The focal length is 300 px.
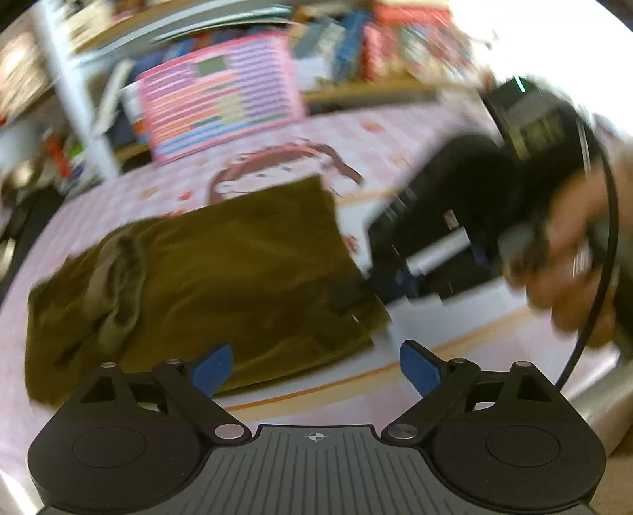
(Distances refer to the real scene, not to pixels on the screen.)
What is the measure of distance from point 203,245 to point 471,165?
24.7 cm

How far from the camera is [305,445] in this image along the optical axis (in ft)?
0.182

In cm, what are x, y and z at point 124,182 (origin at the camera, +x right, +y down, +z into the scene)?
(-39.8, -18.7, 49.4)

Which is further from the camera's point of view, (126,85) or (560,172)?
(126,85)

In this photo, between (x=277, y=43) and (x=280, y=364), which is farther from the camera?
(x=277, y=43)

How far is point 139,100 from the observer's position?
1.440ft

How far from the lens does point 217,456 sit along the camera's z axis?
0.050 m

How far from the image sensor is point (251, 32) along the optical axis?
437mm

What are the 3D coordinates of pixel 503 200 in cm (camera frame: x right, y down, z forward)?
(9.0, -3.5, 11.9)

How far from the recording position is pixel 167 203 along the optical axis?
0.392 metres

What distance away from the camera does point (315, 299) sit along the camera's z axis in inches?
8.96

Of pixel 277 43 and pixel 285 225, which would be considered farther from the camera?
pixel 277 43

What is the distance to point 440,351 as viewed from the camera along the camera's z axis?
0.193 metres

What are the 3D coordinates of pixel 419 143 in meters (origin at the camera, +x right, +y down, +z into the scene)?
(0.158, -0.201, 0.410)

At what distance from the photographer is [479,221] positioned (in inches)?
5.21

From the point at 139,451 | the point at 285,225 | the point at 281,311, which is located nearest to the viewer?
the point at 139,451

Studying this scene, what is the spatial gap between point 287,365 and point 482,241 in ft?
0.482

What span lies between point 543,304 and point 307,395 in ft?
0.500

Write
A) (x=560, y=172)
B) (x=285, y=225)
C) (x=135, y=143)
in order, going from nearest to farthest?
(x=560, y=172) < (x=285, y=225) < (x=135, y=143)

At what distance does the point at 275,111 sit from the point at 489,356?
20.80 inches

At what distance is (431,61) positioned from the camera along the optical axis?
1.651 ft

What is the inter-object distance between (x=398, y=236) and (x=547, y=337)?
6.50 inches

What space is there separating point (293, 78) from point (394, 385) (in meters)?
0.561
